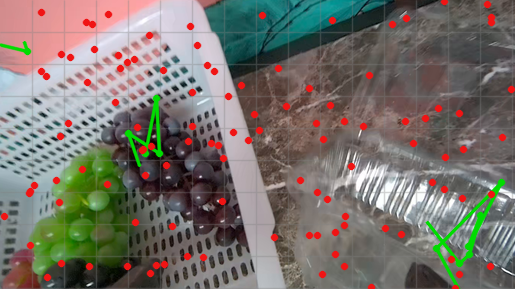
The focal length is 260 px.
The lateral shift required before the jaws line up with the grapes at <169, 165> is 0.101 m left.
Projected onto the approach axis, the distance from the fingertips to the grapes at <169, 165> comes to 0.132 m.
